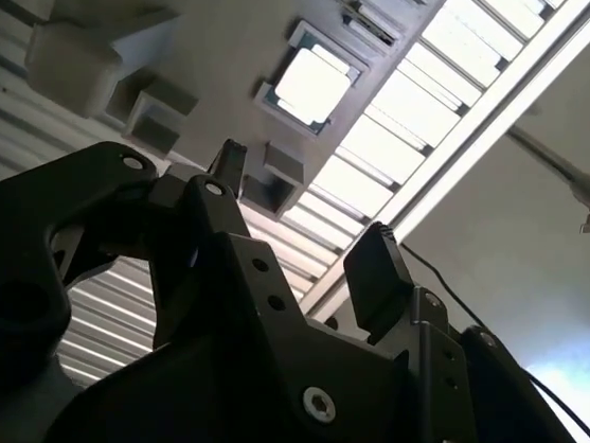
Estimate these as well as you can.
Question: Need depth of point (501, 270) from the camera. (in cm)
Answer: 149.5 centimetres

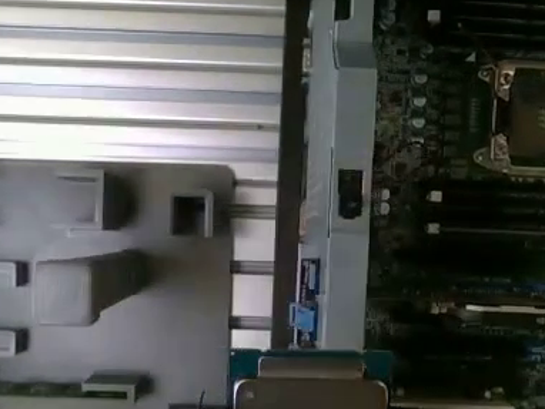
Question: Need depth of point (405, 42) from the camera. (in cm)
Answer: 38.6 centimetres

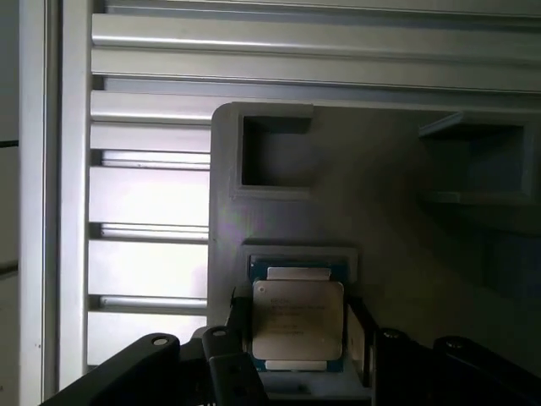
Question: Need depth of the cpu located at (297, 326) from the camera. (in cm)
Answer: 15.4 centimetres

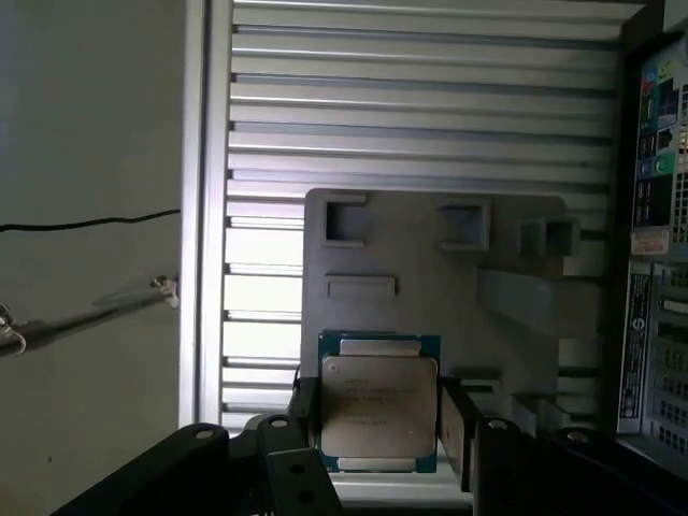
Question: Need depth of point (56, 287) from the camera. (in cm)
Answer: 120.8 centimetres

